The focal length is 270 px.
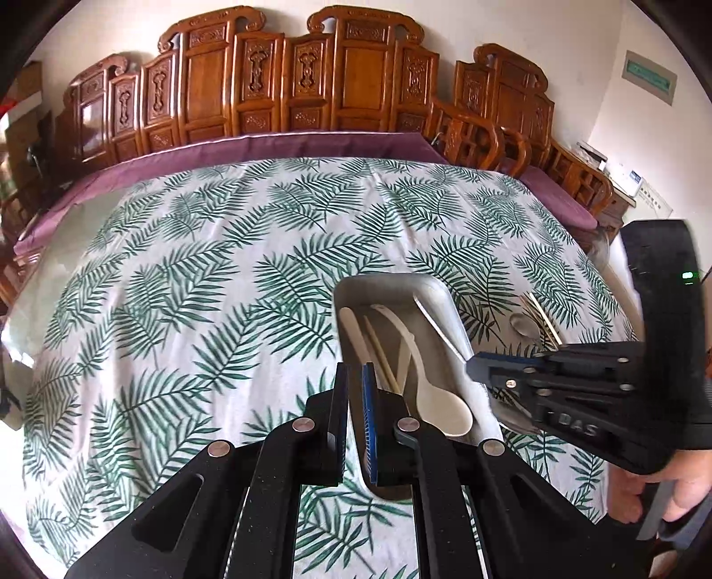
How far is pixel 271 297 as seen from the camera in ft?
1.032

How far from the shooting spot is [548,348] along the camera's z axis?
311 millimetres

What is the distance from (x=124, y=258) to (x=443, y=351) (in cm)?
49.3

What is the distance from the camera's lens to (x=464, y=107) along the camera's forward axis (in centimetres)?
102.2

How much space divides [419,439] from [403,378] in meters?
0.190

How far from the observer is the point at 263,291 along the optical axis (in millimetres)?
318

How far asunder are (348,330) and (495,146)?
78.9cm

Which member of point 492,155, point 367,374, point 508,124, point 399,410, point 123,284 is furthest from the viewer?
point 508,124

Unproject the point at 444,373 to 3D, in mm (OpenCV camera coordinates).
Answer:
(94, 75, 274)

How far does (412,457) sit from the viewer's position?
70 millimetres

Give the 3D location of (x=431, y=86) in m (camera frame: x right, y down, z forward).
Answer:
(0.354, -1.010, 0.947)

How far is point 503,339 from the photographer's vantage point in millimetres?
313

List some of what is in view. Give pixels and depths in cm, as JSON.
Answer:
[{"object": "grey rectangular tray", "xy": [352, 290], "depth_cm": 28.1}, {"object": "metal spoon", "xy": [525, 323], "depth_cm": 33.3}, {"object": "wooden chopstick", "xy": [378, 350], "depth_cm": 27.5}, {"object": "white plastic spoon", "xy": [441, 412], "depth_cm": 23.3}, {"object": "purple cloth", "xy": [267, 147], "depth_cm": 86.0}, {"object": "leaf-print tablecloth", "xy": [200, 267], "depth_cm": 33.0}]

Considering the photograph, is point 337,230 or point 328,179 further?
point 328,179

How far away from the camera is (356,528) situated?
17.4 cm

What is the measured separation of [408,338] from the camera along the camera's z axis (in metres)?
0.267

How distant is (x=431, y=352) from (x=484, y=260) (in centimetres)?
21.1

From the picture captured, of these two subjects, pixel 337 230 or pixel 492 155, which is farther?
pixel 492 155
